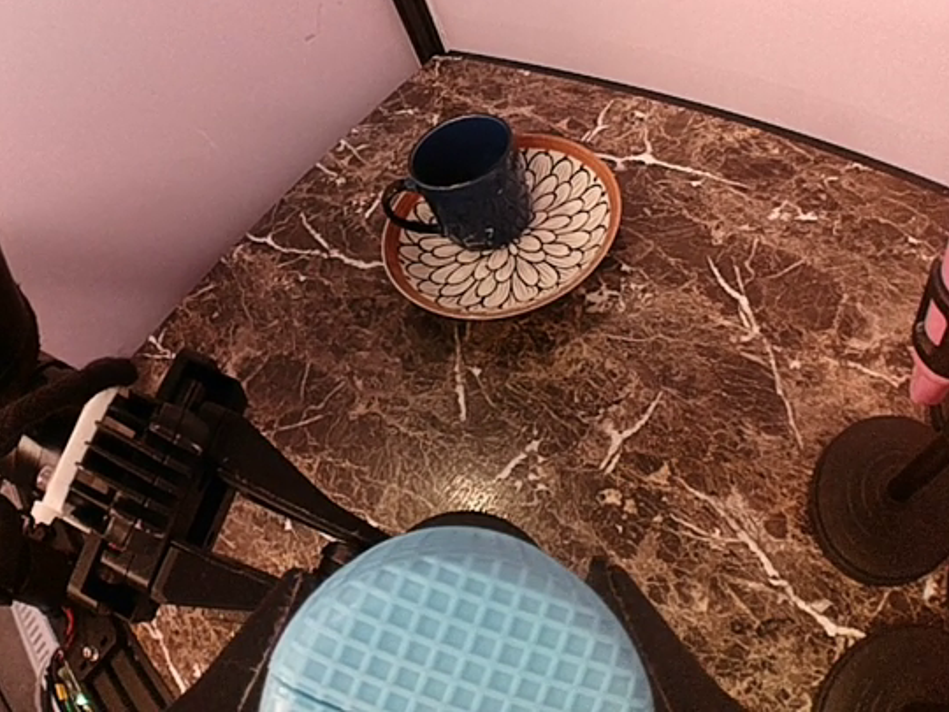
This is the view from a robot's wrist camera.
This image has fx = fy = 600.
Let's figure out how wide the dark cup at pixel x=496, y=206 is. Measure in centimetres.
~10.1 centimetres
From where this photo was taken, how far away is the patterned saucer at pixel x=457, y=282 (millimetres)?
~502 millimetres
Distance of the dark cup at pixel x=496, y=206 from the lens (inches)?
~18.6 inches
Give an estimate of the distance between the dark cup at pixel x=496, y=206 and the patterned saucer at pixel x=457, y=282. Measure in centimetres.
~7.3 centimetres
